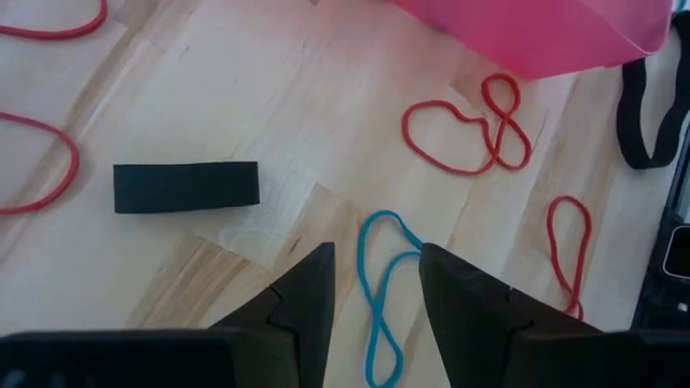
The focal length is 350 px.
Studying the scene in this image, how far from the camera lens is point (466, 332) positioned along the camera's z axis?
75mm

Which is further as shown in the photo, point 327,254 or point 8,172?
point 8,172

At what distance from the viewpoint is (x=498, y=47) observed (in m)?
0.21

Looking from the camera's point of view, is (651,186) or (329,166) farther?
(651,186)

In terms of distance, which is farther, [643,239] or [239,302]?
[643,239]

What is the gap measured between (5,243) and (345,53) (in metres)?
0.17

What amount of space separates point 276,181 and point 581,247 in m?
0.22

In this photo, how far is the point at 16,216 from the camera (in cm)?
13.1

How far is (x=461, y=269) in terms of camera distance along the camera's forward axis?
84 mm

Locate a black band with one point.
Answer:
(185, 186)

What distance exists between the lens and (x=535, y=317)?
0.203ft

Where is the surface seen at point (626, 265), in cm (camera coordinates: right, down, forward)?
(21.8, 5.3, 27.0)

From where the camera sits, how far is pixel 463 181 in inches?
8.32

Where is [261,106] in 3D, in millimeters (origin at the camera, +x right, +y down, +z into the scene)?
(-41, -44, 167)

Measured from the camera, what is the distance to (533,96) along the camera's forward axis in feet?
0.77

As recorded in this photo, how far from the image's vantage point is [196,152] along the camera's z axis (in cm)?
15.6

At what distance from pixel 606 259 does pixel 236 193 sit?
0.27 meters

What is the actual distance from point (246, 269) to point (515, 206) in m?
0.17
